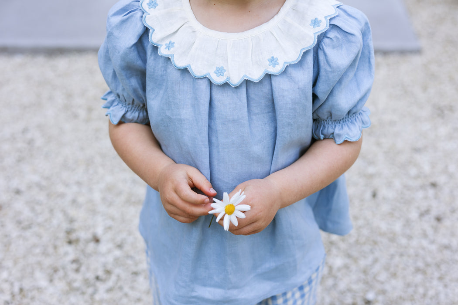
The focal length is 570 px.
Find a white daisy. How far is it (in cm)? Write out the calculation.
Location: (230, 208)
Endpoints: (216, 218), (245, 196)
Size in pixels = sqrt((245 - 216)^2 + (218 - 196)^2) = 36 px
True size ≈ 3.9 cm
Distance = focal length * true size / size in pixels = 570 * 3.9 / 36 = 61.8 cm
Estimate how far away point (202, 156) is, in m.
0.654
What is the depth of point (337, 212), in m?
0.832
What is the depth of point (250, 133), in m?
0.648
